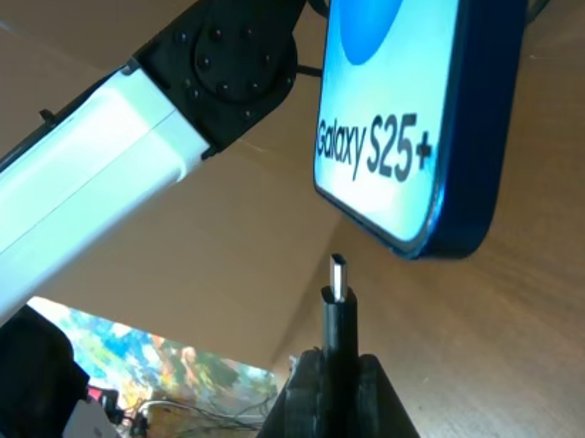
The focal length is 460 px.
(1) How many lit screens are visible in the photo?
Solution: There is one lit screen visible.
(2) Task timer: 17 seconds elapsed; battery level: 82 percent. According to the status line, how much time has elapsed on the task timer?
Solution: The task timer shows that 17 seconds have elapsed.
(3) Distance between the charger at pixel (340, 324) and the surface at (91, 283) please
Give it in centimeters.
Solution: 89.0 centimetres
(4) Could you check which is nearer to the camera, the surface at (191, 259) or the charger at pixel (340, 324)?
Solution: the charger at pixel (340, 324)
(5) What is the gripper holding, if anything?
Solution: A black connector with a metal tip.
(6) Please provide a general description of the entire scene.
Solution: A dark blue phone with a lit screen reading "Galaxy S25+" is positioned above a brown surface, with a black connector with a metal tip pointing towards it from below. A white and black mechanical arm extends from the left side towards the top. A colourful, multicoloured surface and some cables are visible in the lower left background.
